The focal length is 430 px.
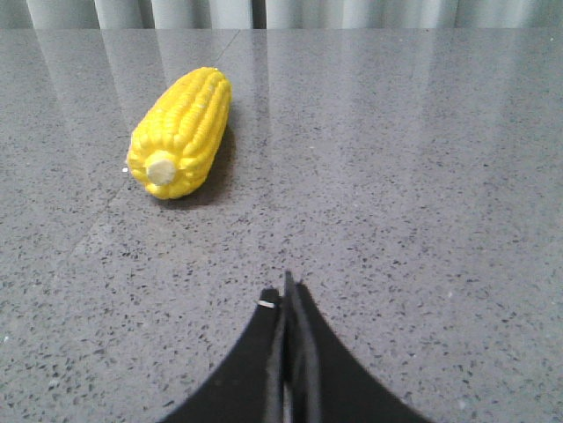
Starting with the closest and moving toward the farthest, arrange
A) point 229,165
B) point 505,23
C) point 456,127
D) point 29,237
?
1. point 29,237
2. point 229,165
3. point 456,127
4. point 505,23

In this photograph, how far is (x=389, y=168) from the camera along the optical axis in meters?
0.291

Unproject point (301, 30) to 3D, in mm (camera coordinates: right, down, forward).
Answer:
(33, -252, 643)

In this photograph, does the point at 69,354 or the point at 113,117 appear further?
the point at 113,117

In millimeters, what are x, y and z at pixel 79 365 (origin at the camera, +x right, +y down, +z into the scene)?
(-77, 63, 169)

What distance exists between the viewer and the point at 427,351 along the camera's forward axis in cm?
17.0

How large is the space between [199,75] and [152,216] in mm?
126

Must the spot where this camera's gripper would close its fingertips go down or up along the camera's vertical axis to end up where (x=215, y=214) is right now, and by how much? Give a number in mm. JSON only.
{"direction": "up", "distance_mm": 24}

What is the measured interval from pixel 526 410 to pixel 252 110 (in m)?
0.302

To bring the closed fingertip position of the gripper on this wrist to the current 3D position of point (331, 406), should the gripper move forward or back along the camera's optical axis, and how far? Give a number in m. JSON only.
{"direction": "back", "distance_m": 0.052}

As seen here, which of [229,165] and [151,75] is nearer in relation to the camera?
[229,165]

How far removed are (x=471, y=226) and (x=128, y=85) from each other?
0.363 metres

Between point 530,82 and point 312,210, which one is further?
point 530,82

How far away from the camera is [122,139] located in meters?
0.340

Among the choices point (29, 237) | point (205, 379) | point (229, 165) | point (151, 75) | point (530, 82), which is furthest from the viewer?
point (151, 75)

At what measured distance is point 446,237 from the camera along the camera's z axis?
22.9 centimetres

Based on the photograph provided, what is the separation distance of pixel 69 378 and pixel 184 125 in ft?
0.449

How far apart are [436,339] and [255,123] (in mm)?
237

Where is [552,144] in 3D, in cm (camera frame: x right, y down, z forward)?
(19.8, -4.1, 31.5)

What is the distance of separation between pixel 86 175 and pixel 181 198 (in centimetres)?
7.6

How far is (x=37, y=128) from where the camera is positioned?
0.361 m

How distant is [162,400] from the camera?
15.5cm

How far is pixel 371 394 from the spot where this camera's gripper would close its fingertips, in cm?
5.1

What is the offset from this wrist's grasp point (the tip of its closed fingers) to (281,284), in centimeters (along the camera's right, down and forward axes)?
(-0.1, 0.7, 8.6)

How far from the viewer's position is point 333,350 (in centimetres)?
8.1

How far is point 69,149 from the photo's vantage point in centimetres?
32.8

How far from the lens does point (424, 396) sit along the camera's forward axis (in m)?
0.155
